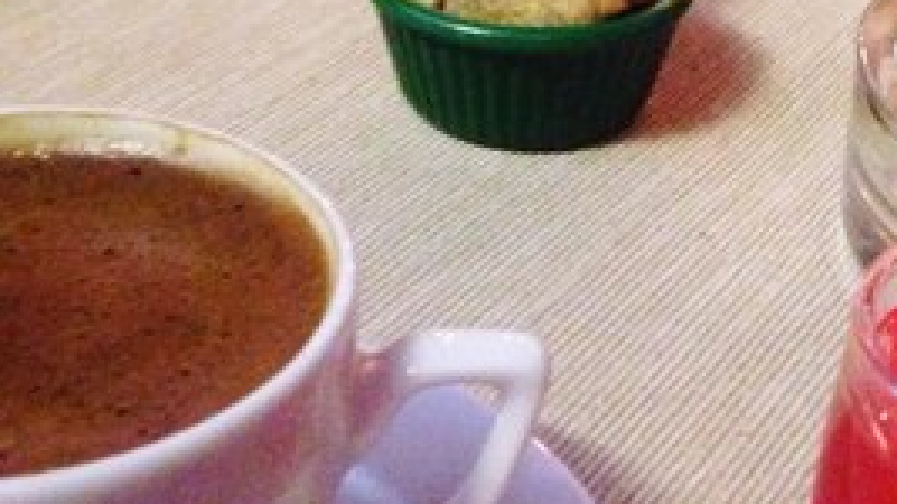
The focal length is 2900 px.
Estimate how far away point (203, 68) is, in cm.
56.3
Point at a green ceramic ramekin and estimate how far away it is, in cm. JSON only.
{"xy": [522, 62], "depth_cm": 53.0}
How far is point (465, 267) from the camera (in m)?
0.508
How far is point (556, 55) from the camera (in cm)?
52.9
